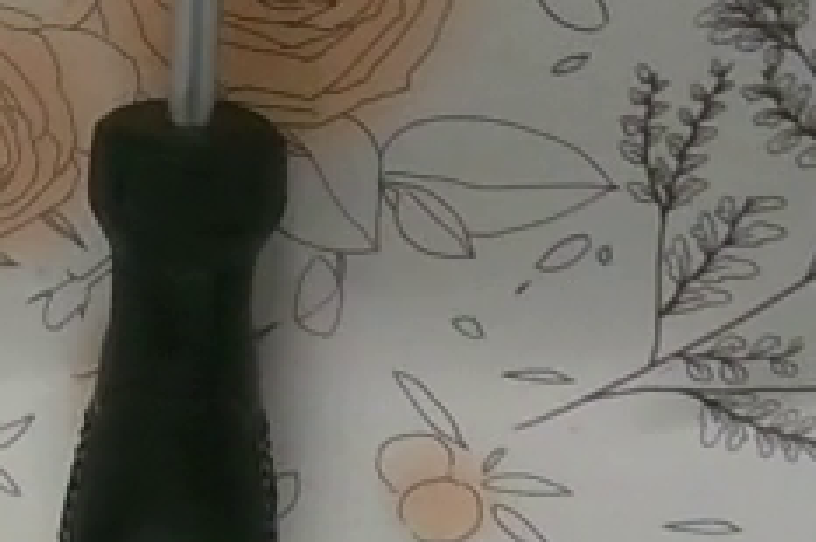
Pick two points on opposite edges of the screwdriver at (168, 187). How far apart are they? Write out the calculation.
Real size ≈ 2.0 cm
Endpoints: (88, 185), (284, 191)
Size in the image = √((284 - 88)² + (191 - 185)²) = 196 px
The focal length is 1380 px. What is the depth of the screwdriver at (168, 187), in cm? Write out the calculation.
Distance from the camera = focal length · real size / size in the image = 1380 · 2.0 / 196 = 14.1 cm
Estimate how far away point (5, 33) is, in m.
0.15
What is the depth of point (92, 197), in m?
0.14
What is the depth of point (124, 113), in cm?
14.2
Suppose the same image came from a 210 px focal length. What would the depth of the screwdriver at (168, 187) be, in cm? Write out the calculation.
Distance from the camera = focal length · real size / size in the image = 210 · 2.0 / 196 = 2.1 cm
